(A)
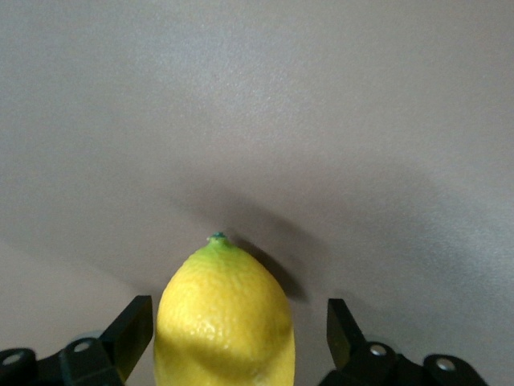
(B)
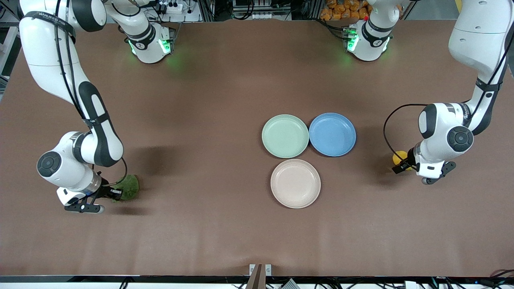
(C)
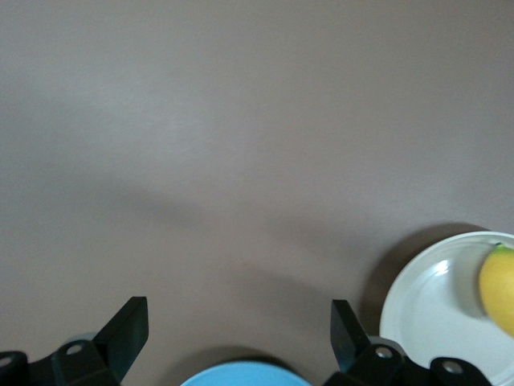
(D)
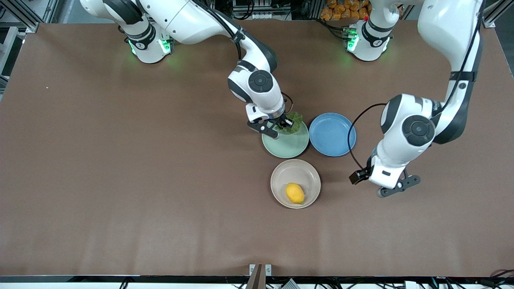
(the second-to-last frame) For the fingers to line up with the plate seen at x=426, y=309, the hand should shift 18.2 cm to the right.
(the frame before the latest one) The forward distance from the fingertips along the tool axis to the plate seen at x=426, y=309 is 15.0 cm.
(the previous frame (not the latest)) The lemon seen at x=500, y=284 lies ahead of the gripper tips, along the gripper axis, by 12.2 cm.
